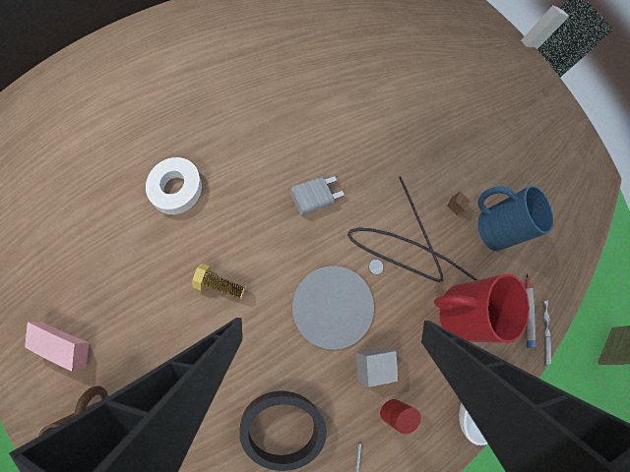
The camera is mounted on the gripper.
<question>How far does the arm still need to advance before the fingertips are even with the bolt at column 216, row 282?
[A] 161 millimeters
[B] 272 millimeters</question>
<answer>[A] 161 millimeters</answer>
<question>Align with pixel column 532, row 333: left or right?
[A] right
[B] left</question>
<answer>[A] right</answer>
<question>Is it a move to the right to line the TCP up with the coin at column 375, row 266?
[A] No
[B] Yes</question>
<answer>[B] Yes</answer>
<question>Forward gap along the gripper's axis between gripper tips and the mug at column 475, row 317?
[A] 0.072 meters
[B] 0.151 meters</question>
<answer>[B] 0.151 meters</answer>
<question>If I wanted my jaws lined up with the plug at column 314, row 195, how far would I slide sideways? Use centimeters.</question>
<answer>1.1 centimeters left.</answer>
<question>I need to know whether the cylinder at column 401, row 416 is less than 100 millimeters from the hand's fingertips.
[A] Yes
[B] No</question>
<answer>[B] No</answer>
